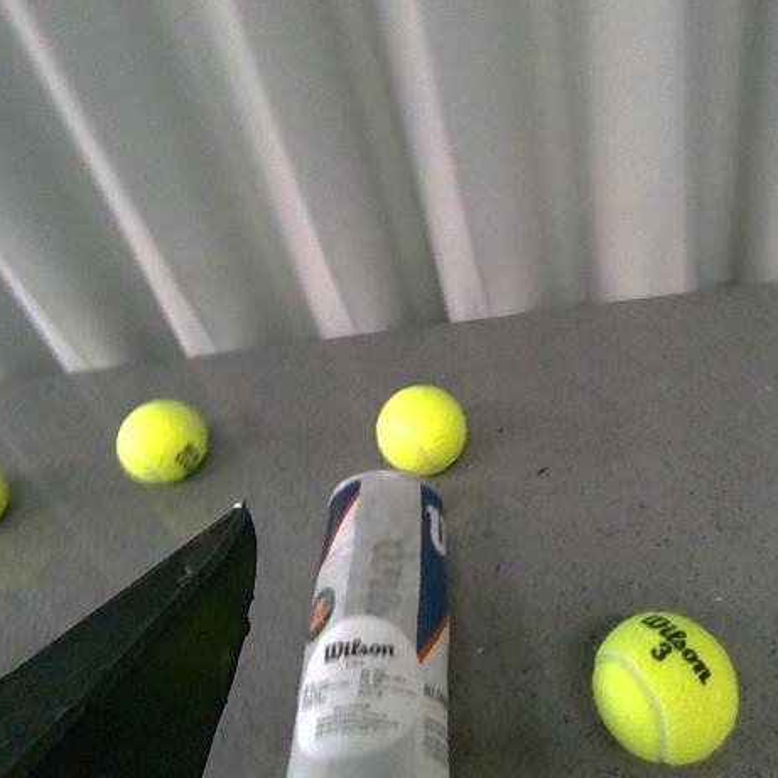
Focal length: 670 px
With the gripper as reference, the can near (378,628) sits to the left.
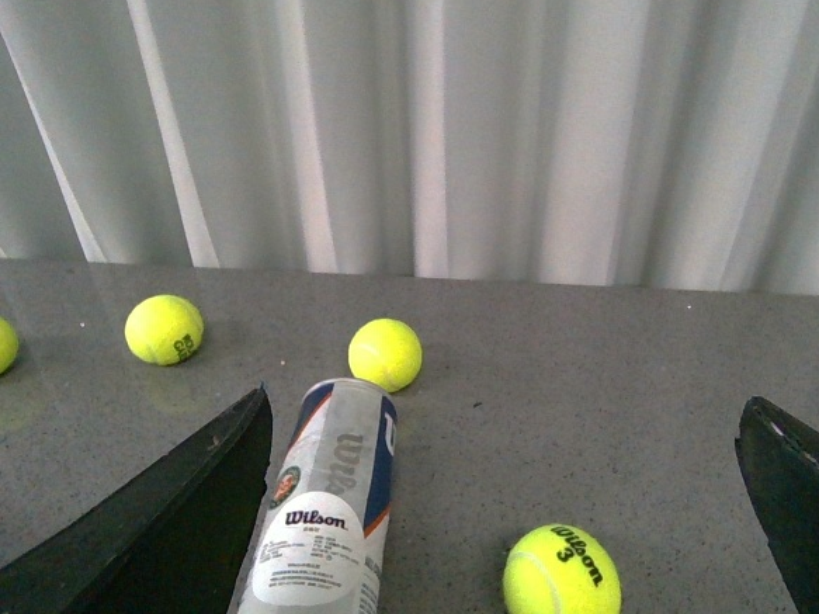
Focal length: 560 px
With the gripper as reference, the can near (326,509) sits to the left.
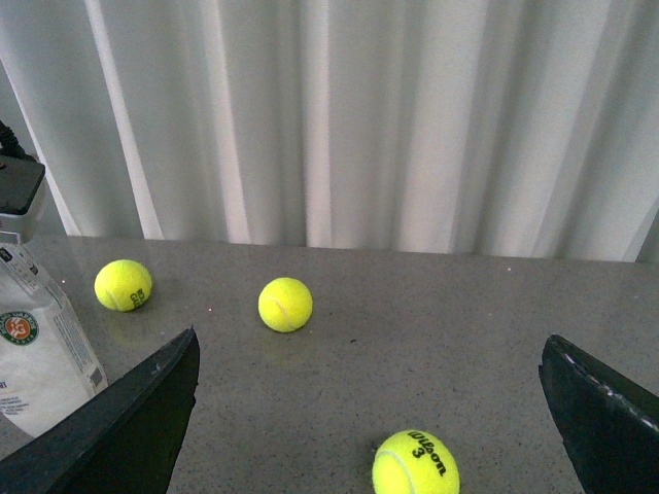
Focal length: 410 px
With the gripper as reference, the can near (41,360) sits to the left.
